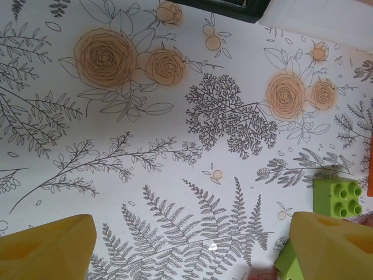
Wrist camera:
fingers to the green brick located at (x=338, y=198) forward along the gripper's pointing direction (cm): 8.2
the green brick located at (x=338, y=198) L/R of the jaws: right
